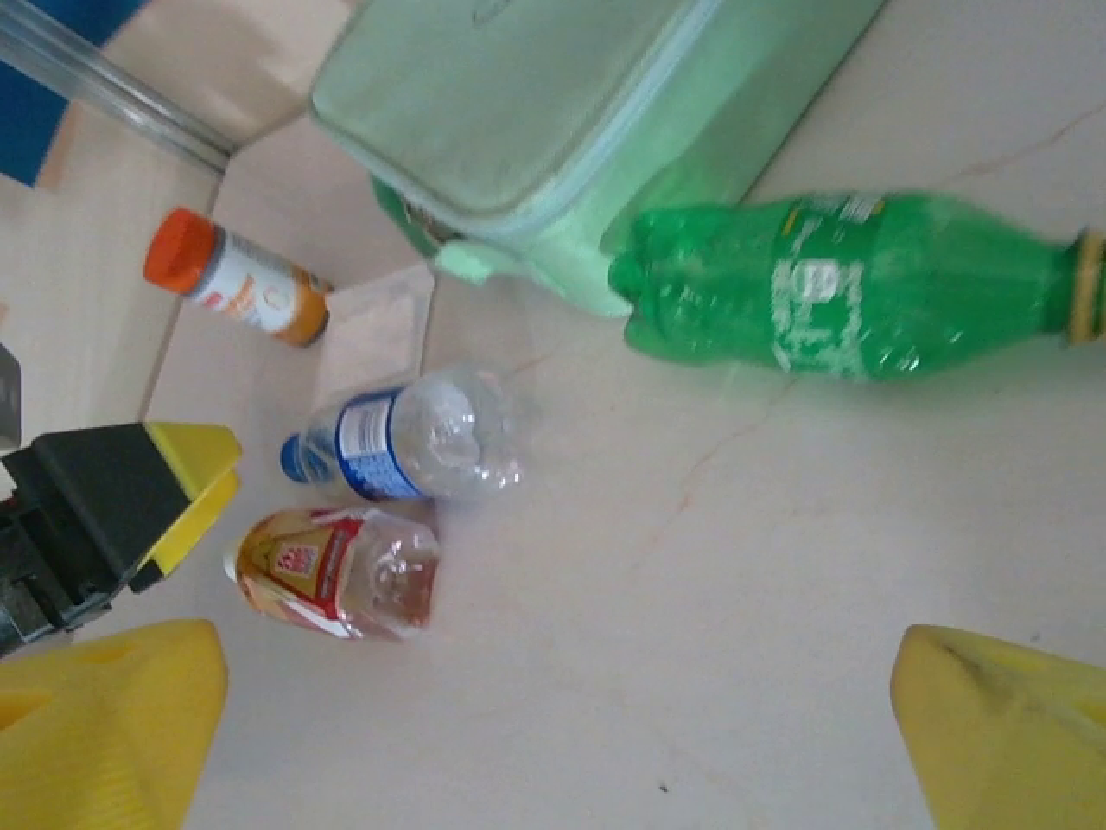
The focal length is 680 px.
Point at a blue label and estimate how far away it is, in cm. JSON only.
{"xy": [374, 474], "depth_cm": 31.3}
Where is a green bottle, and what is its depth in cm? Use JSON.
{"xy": [858, 286], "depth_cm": 19.3}
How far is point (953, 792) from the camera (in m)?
0.08
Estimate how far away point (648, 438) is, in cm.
28.8
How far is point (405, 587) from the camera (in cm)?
31.9
